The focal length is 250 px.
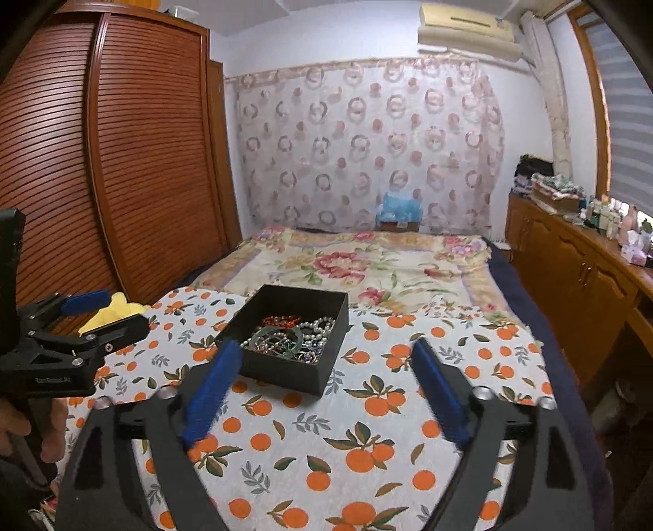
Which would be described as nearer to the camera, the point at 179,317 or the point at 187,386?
the point at 187,386

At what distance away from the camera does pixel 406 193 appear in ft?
6.353

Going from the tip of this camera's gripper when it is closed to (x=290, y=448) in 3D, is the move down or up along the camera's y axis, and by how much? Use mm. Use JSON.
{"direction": "down", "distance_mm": 130}

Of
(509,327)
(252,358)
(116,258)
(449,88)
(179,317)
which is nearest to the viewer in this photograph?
(252,358)

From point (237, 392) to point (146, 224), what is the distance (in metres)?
0.929

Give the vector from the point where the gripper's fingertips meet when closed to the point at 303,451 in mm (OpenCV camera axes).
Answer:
(-22, 130, 67)

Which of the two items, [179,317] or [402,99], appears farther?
[402,99]

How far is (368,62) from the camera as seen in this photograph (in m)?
1.455

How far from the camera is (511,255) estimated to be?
1674 millimetres

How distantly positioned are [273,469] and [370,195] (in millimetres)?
2072

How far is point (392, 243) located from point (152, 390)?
50.11 inches

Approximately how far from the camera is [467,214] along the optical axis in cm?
179.6

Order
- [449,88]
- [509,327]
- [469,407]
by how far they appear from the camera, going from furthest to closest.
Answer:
1. [449,88]
2. [509,327]
3. [469,407]

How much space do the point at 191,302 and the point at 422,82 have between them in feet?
6.974

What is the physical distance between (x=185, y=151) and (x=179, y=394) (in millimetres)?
1291

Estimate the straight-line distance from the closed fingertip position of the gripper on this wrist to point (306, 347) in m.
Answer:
0.170

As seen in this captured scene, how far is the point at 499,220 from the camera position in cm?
176.8

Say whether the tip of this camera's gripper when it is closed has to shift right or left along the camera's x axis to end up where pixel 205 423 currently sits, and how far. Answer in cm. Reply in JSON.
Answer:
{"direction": "left", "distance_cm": 4.2}

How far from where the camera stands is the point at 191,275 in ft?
3.454

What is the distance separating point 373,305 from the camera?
33.54 inches

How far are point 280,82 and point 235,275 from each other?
1782mm

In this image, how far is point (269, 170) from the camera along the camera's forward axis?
2098 millimetres

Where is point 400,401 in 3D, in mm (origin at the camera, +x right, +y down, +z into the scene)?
(81, 135, 237)

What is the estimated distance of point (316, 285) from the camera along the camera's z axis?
1.019 metres

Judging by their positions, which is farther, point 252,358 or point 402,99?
point 402,99

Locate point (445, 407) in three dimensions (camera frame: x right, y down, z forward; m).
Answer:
(0.041, 0.046, 0.071)

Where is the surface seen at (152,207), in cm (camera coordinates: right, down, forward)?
(-73.3, -29.1, 85.9)
